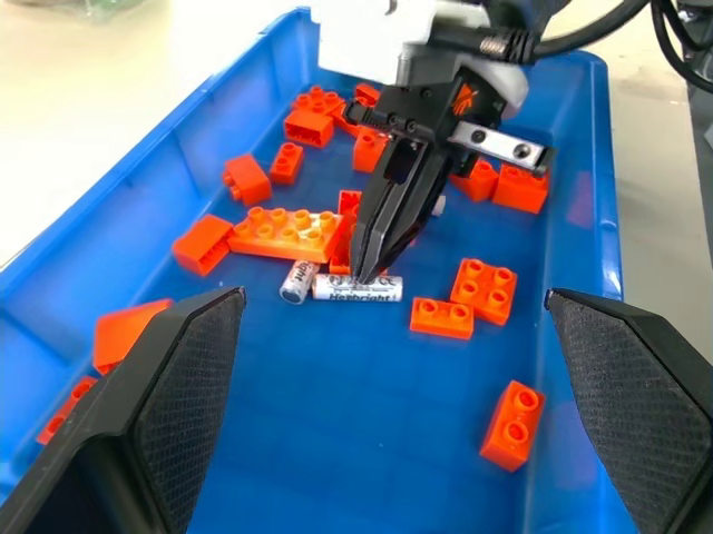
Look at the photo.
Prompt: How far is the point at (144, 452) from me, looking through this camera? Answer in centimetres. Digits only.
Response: 5.7

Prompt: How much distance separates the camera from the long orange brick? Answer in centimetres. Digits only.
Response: 23.7

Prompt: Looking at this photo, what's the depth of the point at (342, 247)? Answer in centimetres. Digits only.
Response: 23.9

